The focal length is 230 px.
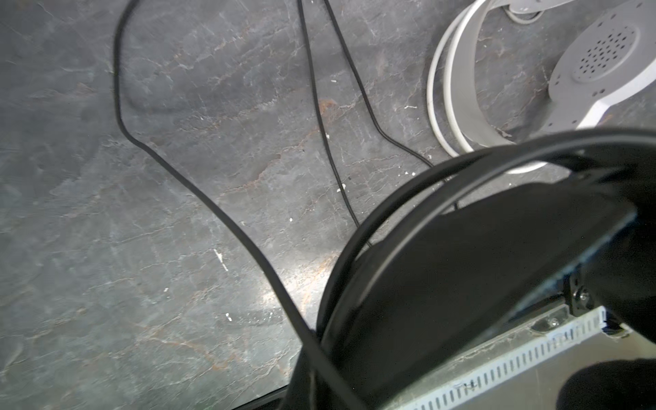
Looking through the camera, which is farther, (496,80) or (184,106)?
(496,80)

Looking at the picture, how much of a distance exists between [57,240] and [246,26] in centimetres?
25.5

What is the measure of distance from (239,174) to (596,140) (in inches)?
9.27

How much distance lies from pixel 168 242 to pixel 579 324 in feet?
1.86

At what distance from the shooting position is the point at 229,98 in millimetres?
223

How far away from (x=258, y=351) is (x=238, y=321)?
4.1cm

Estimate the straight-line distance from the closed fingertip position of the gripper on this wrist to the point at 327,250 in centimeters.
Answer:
16.5

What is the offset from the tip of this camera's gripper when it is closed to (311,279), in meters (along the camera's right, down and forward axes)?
(-0.015, 0.025, 0.165)

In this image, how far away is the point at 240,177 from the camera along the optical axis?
0.23 metres

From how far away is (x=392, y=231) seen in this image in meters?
0.07

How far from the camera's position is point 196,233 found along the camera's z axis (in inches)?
9.09

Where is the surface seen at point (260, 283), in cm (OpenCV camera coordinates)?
(-7.1, 7.6, 24.9)

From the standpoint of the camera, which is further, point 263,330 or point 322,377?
point 263,330

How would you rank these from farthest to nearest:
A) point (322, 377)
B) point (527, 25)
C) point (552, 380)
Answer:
point (552, 380)
point (527, 25)
point (322, 377)

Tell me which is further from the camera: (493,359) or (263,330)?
(493,359)

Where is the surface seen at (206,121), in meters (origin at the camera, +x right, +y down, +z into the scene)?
(-0.115, -0.078, 0.221)

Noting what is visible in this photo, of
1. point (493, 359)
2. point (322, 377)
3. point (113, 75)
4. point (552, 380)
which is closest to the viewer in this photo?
point (322, 377)

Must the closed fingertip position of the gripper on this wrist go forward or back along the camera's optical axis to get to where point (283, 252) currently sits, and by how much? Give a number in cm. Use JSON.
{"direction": "forward", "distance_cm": 15.6}

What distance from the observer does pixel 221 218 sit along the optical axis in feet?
0.77

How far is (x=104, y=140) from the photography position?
0.680 feet

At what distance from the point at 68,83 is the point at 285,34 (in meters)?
0.20

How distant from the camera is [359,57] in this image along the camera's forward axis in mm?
243

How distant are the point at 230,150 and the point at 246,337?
0.19m

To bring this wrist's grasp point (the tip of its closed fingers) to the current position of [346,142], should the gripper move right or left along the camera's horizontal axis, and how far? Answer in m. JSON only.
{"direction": "right", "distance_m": 0.024}

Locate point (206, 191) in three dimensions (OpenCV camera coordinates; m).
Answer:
(-0.119, -0.015, 0.228)

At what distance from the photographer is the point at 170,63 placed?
8.29 inches

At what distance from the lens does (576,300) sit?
0.33 m
